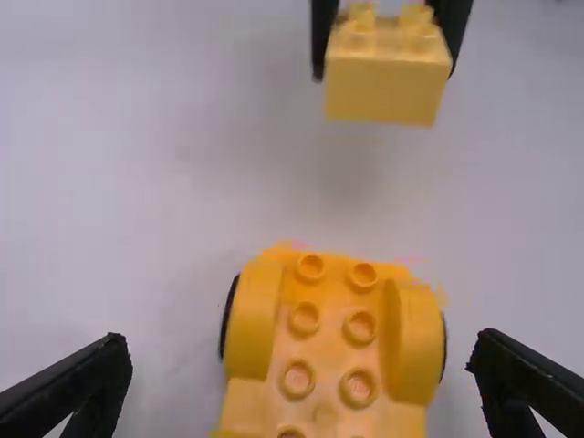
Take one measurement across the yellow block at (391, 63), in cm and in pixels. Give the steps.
True span: about 3.2 cm
Endpoints: (325, 58), (450, 68)
Span in the image = sqrt((450 - 325)^2 + (68 - 58)^2) = 125 px
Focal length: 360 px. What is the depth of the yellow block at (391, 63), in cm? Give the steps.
Distance from the camera = focal length * true span / span in the image = 360 * 3.2 / 125 = 9.2 cm
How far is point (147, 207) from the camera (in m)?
0.15
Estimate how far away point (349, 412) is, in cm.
8.9
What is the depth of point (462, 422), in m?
0.11
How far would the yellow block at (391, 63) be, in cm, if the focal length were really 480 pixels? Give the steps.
Distance from the camera = focal length * true span / span in the image = 480 * 3.2 / 125 = 12.3 cm
